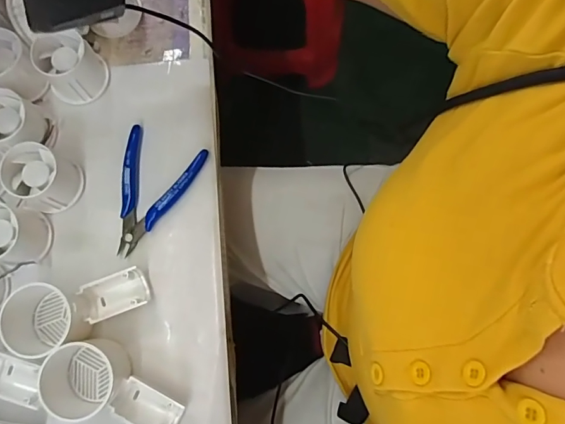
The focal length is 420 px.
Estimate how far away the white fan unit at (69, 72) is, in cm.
41.0
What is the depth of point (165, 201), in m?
0.400
